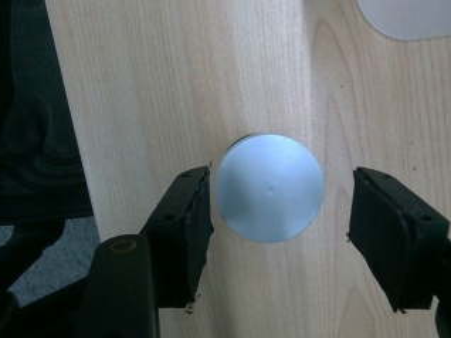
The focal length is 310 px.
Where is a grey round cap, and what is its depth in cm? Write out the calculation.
Pixel: (271, 178)
Endpoints: (216, 188), (324, 188)
Size in pixels = 324 - 216 = 108 px
True size ≈ 3.9 cm
Depth = focal length × true size / size in pixels = 310 × 3.9 / 108 = 11.2 cm
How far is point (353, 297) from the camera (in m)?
0.176
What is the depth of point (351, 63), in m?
0.159
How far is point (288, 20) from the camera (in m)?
0.155
